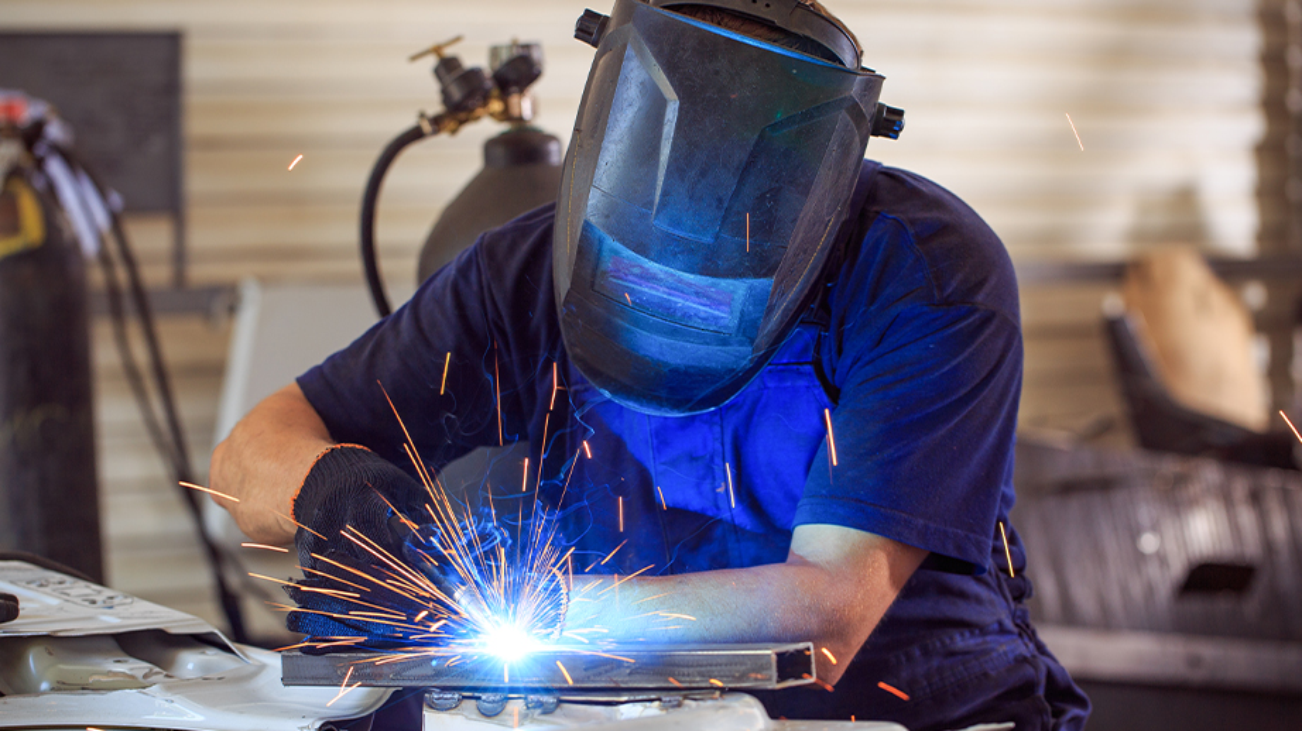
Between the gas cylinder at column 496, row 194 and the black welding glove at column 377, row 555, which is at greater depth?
The gas cylinder is farther.

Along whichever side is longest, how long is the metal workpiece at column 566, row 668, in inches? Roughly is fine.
Approximately 14 in.

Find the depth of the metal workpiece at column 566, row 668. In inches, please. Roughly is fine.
Estimated at 36 in.

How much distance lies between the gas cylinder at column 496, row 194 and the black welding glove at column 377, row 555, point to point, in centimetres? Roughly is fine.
Close to 63 cm.

